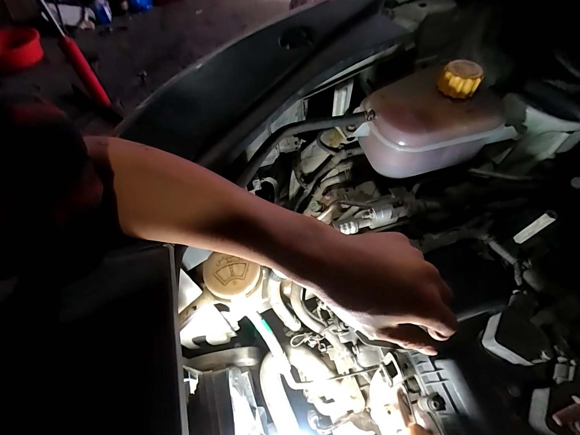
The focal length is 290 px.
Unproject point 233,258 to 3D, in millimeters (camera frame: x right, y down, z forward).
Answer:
(-60, 44, 306)

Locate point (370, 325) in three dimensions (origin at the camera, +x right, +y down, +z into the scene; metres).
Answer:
(0.060, 0.081, 0.218)

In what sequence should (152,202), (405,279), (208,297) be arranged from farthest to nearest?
(208,297) → (152,202) → (405,279)

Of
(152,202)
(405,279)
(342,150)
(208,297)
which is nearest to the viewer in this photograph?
(405,279)

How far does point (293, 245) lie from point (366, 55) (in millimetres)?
277

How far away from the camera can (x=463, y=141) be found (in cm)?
39.3

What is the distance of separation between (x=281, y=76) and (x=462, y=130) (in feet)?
0.814

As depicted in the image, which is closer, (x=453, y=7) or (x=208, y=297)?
(x=208, y=297)

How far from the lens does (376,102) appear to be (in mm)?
409

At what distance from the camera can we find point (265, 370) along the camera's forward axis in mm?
583

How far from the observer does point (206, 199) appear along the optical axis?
23.8 cm

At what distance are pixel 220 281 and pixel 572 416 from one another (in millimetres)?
375

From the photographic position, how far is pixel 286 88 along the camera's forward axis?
33.5cm

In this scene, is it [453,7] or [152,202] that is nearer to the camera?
[152,202]

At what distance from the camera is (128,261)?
0.911 feet

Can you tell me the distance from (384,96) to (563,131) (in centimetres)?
27.5

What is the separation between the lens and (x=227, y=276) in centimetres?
29.7

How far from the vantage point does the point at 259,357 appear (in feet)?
2.227

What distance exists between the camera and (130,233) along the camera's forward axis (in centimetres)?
25.5

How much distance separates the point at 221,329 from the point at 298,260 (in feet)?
1.551

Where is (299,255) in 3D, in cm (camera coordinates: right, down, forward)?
(0.7, 2.9, 21.7)

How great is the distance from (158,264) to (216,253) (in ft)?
0.188
